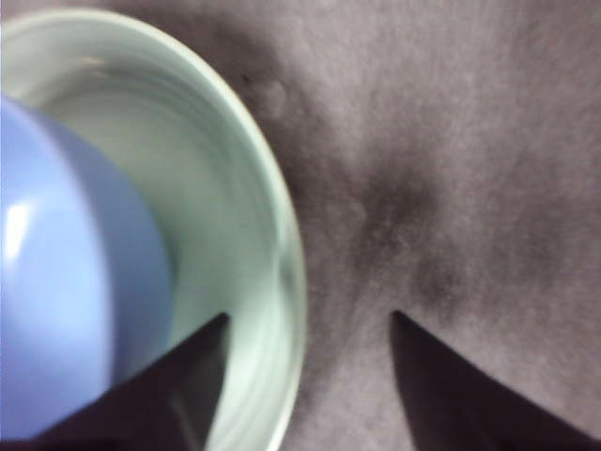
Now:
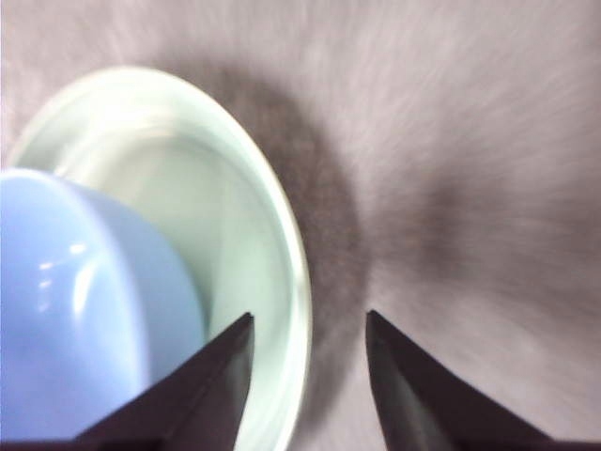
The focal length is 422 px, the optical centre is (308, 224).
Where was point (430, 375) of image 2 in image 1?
on the gripper
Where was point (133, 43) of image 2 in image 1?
out of view
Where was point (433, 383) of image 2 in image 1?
on the gripper
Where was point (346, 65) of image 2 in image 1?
out of view
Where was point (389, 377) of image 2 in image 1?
on the gripper
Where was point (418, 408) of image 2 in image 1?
on the gripper
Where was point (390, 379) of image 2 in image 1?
on the gripper
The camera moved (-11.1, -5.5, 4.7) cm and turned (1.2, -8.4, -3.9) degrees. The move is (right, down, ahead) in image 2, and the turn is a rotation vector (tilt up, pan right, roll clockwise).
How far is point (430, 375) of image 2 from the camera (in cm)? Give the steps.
Same point in image 1: it moves with the camera, so can't triangulate
Estimated depth ≈ 8.5 cm
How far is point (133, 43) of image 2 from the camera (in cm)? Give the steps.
Same point in image 1: out of view, so can't triangulate
Estimated depth ≈ 22.5 cm
